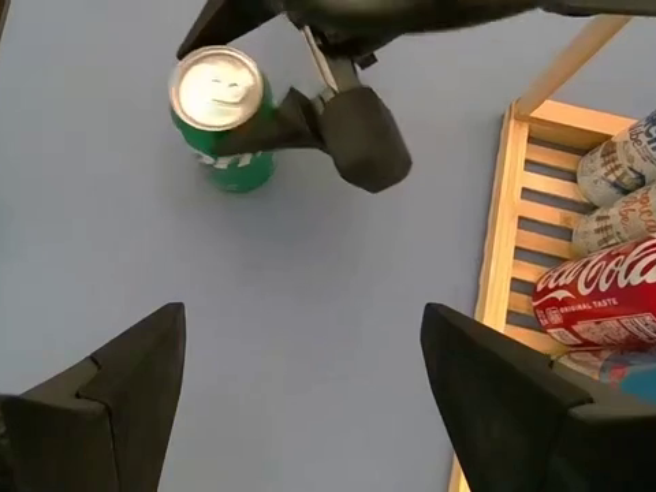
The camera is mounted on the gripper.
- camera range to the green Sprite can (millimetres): 257
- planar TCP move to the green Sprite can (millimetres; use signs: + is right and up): -36, 53
